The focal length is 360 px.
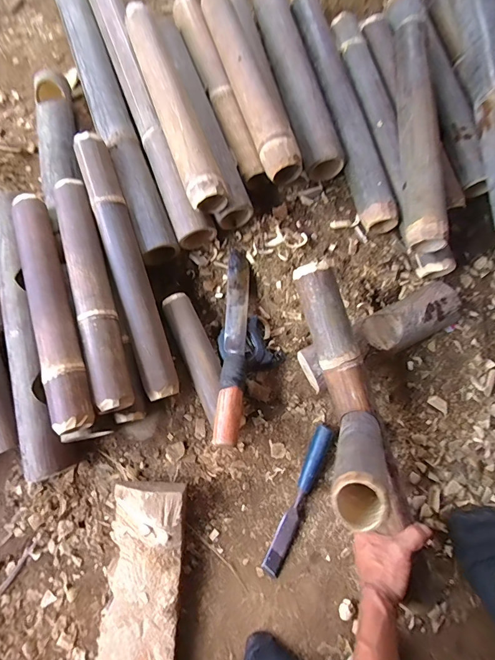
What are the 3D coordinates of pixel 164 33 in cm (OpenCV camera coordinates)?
(-17.1, -60.9, 68.2)

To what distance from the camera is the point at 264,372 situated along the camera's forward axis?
633 millimetres

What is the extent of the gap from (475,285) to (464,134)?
27.3cm

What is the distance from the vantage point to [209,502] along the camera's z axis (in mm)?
593

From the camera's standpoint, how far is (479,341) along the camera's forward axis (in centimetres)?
63.9

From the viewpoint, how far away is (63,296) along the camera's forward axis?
21.40 inches

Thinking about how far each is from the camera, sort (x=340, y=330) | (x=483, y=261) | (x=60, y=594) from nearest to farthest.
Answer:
(x=340, y=330), (x=60, y=594), (x=483, y=261)

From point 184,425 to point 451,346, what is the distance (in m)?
0.469

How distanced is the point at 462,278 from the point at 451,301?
0.104m

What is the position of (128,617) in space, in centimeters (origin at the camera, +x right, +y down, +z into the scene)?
(-16.5, 38.9, 52.8)

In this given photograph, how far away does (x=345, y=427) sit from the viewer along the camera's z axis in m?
0.473

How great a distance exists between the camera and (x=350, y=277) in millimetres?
658

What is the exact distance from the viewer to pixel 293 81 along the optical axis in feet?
2.163

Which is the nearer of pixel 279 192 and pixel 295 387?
pixel 295 387

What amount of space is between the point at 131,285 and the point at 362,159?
0.458 m

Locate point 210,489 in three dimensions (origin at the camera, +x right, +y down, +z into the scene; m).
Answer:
(-0.061, 0.248, 0.597)

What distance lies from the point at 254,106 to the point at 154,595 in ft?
2.529

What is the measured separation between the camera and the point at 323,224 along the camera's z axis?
67.7 centimetres

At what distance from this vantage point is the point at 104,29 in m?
0.699

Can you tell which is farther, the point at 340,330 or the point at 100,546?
the point at 100,546

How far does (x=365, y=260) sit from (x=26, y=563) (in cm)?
74.2

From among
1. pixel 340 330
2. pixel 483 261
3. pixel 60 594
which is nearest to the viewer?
pixel 340 330

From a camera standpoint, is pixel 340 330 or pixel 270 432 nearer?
pixel 340 330
